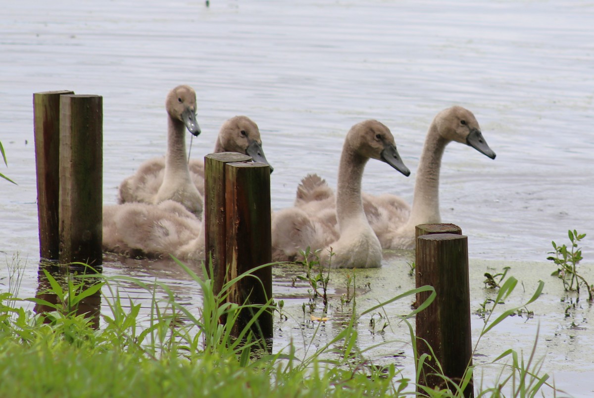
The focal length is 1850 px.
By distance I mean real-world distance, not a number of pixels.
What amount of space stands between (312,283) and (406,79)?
24.3m

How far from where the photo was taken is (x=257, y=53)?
41.2m

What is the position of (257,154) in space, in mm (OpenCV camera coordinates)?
(-321, -357, 14906)

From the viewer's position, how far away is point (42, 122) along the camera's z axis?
13.5 meters

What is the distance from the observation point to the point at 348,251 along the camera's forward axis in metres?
14.6

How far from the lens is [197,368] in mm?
6035

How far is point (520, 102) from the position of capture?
31.4 metres

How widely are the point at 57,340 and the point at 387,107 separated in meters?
22.2

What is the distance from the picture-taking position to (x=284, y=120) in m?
27.2

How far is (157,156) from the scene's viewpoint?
70.6 feet

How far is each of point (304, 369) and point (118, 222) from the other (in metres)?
7.31

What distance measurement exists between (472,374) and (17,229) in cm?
788

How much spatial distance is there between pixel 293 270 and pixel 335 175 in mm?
6995

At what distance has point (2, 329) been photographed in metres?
8.03

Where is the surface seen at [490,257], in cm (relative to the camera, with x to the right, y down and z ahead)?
(165, 50, 1576)

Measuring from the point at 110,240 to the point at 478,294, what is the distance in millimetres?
3193

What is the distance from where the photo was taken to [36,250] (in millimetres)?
14695

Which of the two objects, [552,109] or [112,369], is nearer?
[112,369]

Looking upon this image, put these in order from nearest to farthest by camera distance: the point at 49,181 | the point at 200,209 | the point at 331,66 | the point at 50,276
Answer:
the point at 50,276 → the point at 49,181 → the point at 200,209 → the point at 331,66

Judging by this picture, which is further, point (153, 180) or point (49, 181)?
point (153, 180)

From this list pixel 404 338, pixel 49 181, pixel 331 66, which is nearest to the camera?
pixel 404 338

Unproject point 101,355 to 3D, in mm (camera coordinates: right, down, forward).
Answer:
(-688, 552, 6512)

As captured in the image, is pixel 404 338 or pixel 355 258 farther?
pixel 355 258
